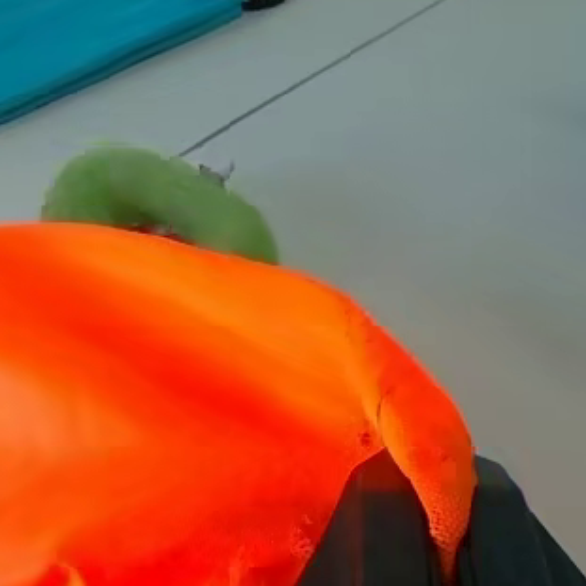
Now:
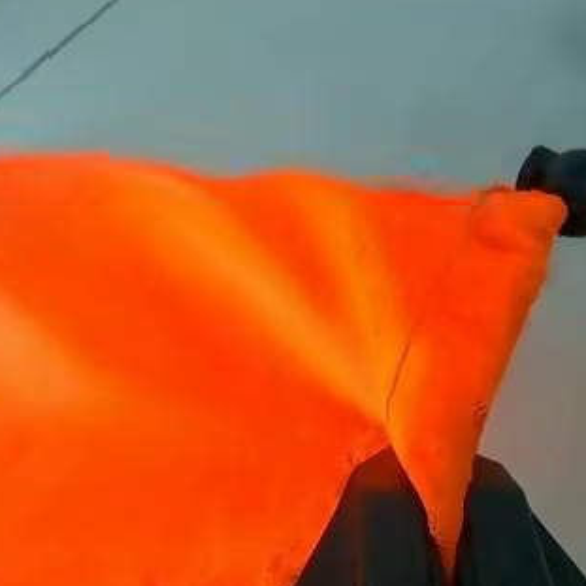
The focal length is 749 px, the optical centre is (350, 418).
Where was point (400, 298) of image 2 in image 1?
hidden
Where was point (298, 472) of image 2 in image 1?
out of view
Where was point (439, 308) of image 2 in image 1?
out of view
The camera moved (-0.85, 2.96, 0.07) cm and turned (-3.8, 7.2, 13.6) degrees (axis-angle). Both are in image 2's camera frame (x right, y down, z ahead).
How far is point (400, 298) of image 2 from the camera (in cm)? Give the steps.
Match in image 1: hidden, so can't triangulate
Estimated depth ~ 10.3 cm
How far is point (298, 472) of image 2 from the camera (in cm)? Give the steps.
Match in image 1: out of view, so can't triangulate
Estimated depth ~ 10.7 cm
